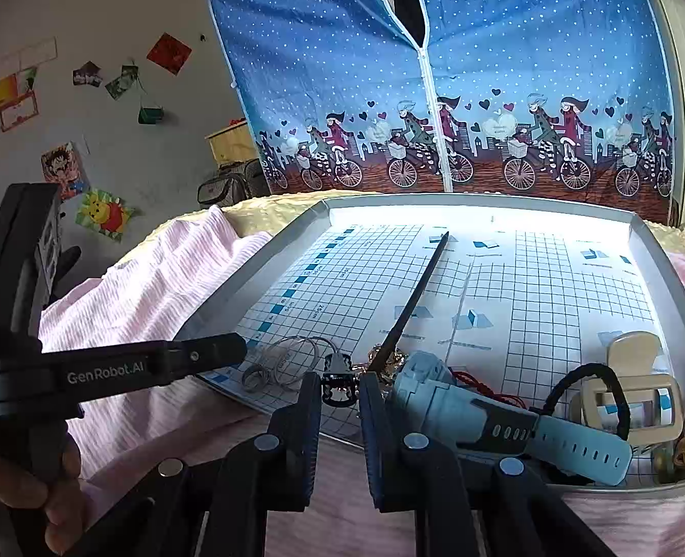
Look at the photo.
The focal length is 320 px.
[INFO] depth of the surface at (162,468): 0.058 meters
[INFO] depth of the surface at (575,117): 0.564 meters
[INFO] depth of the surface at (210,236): 0.360 meters
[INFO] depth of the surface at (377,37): 0.720 meters
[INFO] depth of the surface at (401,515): 0.104 meters
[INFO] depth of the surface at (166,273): 0.318 meters
